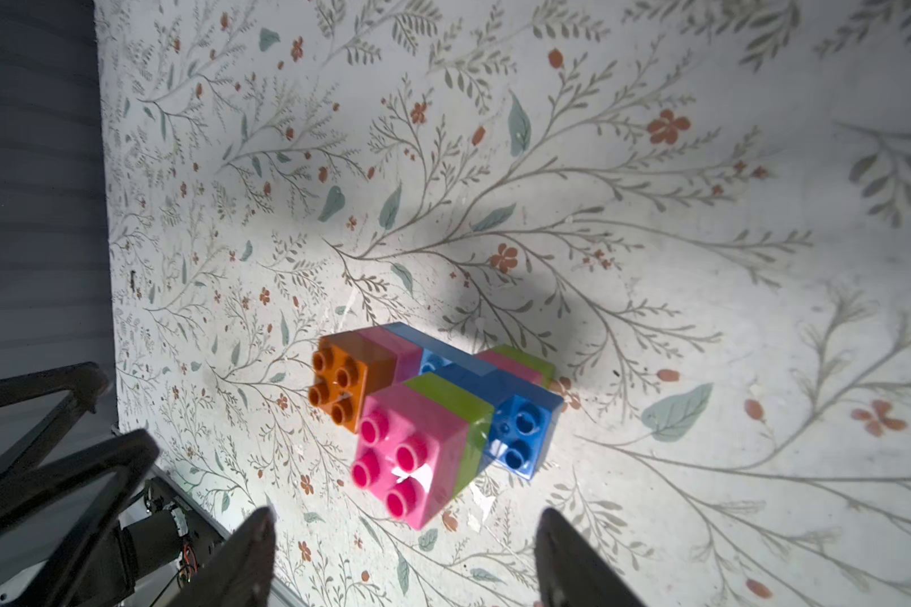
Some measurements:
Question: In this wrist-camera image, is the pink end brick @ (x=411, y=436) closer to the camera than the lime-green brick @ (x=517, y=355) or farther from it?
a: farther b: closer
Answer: b

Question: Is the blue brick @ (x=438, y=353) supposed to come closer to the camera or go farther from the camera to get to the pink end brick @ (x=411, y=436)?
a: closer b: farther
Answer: a

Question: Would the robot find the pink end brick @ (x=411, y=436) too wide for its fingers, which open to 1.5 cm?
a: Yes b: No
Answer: a

